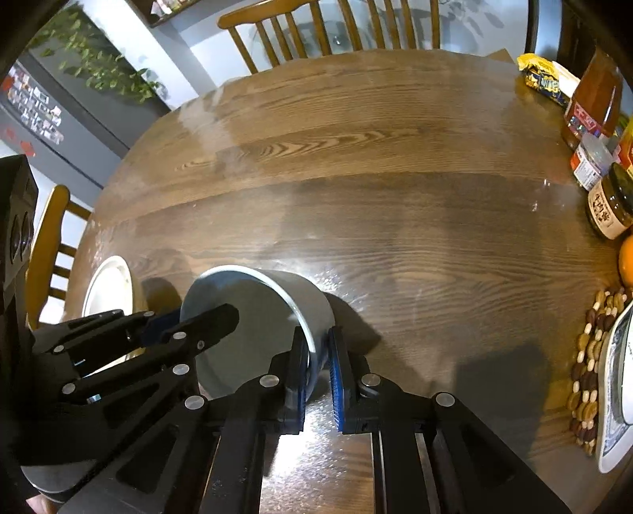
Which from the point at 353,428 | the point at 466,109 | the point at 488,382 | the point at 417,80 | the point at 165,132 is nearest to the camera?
the point at 353,428

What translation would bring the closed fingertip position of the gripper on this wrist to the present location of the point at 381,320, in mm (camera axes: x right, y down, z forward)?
(47, -1, 36)

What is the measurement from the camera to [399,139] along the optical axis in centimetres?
21.3

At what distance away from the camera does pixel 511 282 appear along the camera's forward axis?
0.468 feet

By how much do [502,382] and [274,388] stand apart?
16.2 cm

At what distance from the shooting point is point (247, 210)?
234 mm

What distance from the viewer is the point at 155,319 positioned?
4.55 inches

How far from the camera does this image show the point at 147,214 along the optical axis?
0.297 m

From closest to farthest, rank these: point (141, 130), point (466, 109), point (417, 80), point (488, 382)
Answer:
point (488, 382) → point (466, 109) → point (417, 80) → point (141, 130)

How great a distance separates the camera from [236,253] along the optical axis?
220mm

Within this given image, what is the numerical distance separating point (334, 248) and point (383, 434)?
5.99 inches

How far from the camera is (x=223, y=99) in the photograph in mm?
357

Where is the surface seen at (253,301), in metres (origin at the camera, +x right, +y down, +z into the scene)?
(-0.040, 0.021, 0.158)

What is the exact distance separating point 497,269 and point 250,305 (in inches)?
7.31

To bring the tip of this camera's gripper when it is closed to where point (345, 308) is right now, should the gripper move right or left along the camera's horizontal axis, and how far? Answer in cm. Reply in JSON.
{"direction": "right", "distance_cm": 2.2}

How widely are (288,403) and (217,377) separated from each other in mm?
91

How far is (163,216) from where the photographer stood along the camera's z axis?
0.279 metres

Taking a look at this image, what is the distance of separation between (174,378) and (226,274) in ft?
0.225

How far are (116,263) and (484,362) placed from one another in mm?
341

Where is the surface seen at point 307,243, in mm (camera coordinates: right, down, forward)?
(-5, -22, 201)

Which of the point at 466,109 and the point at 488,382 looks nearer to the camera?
the point at 488,382

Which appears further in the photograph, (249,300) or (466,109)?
(466,109)

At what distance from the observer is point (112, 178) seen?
0.425 meters

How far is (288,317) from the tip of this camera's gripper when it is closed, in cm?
4.3

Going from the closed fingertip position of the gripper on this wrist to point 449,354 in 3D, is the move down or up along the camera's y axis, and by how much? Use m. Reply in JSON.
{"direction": "down", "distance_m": 0.022}

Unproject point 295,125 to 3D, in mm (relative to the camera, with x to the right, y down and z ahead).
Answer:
(-23, -176, 261)

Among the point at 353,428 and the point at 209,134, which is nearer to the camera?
the point at 353,428
